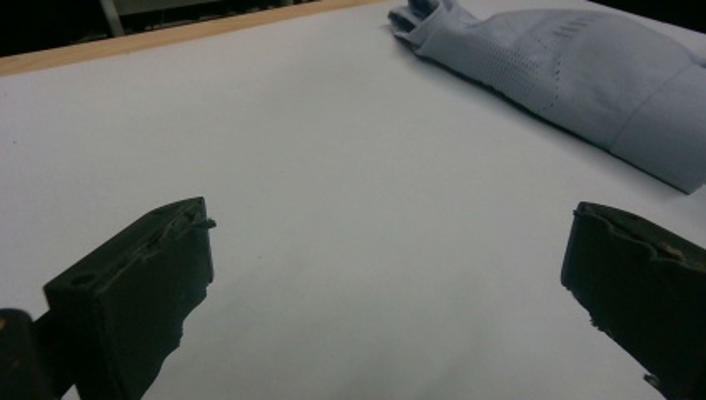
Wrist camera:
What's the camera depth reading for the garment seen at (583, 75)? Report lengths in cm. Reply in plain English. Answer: The image puts the garment seen at (583, 75) at a depth of 26.7cm.
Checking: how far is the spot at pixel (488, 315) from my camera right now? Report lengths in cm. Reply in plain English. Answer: In camera coordinates, the spot at pixel (488, 315) has a depth of 16.4cm.
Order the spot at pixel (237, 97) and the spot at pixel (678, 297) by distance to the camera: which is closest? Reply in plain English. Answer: Depth-wise, of the spot at pixel (237, 97) and the spot at pixel (678, 297), the nearer is the spot at pixel (678, 297).
